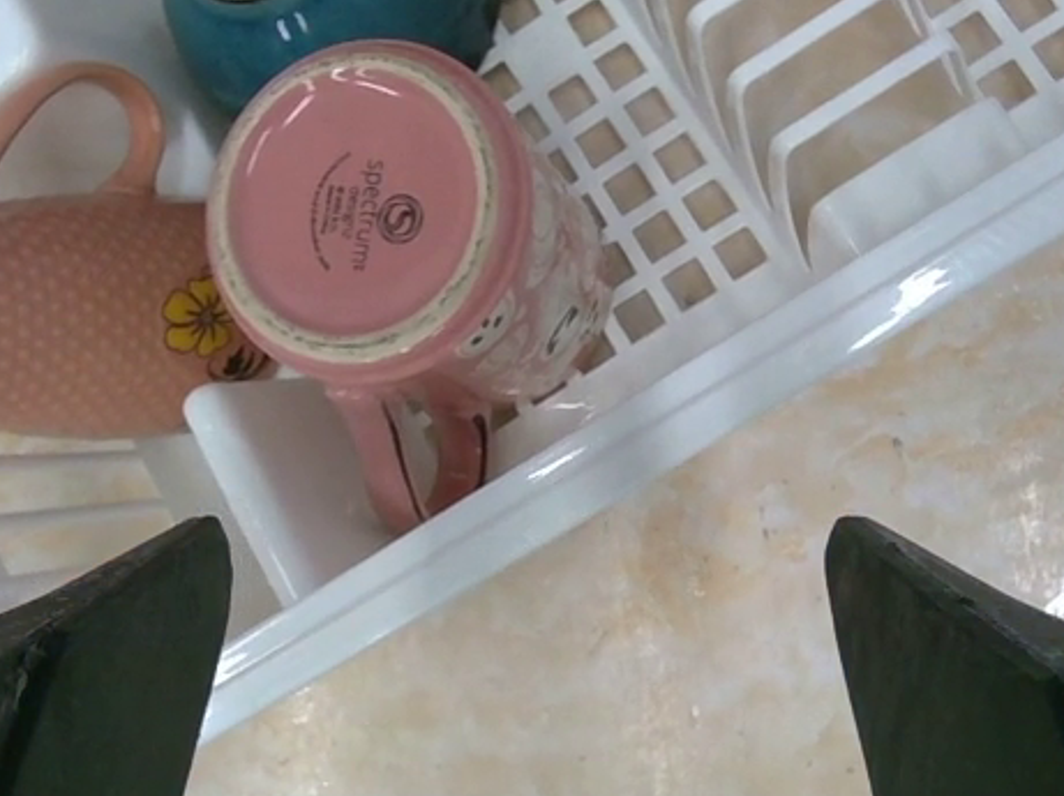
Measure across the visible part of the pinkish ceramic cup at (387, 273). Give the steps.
Real size ≈ 8.0 cm
Edge pixels: (274, 357), (540, 162)
Size in the image = √((540 - 274)² + (357 - 162)²) = 330 px
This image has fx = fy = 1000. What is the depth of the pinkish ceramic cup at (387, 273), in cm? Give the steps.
Distance from the camera = focal length · real size / size in the image = 1000 · 8.0 / 330 = 24.2 cm
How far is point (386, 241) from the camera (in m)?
0.242
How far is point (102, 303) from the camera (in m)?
0.276
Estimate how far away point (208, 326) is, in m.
0.304
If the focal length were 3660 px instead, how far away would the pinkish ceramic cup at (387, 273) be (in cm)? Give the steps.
Distance from the camera = focal length · real size / size in the image = 3660 · 8.0 / 330 = 88.7 cm
